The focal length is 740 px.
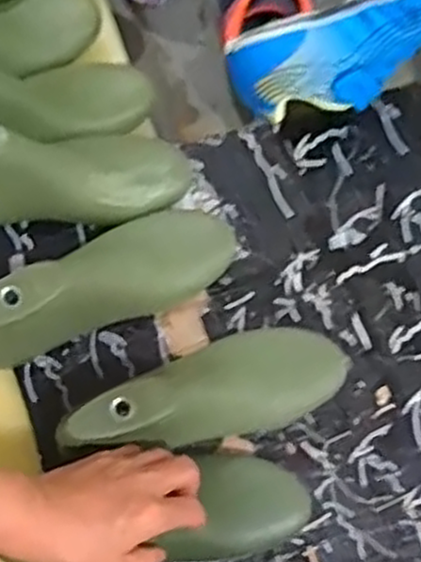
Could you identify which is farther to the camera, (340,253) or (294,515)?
(340,253)

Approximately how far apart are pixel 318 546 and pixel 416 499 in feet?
0.281

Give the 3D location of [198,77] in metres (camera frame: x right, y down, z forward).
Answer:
(-0.016, -0.194, 0.776)

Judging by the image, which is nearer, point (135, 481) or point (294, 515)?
point (135, 481)

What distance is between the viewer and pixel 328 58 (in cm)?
63.5

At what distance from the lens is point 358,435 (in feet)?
1.917

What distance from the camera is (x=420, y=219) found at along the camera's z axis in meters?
0.669

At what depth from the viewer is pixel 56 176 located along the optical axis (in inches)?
22.48

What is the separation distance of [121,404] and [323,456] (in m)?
0.179

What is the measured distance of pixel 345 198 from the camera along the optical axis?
66.4 cm

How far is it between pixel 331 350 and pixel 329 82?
0.217 m

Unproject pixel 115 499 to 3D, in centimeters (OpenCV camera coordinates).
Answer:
(-5.6, 13.1, 42.5)

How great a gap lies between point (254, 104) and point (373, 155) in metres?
0.112

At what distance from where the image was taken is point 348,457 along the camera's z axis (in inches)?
22.67

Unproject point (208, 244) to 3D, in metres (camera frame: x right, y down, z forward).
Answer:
(-0.003, -0.026, 0.593)

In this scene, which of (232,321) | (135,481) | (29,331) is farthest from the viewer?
(232,321)

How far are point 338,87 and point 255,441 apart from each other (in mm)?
292

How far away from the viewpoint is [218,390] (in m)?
0.513

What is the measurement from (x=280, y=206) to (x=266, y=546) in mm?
287

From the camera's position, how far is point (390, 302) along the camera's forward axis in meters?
0.636

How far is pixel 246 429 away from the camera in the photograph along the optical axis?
1.812ft

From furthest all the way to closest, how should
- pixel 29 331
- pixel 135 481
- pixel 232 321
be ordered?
pixel 232 321
pixel 29 331
pixel 135 481

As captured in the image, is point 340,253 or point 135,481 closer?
point 135,481
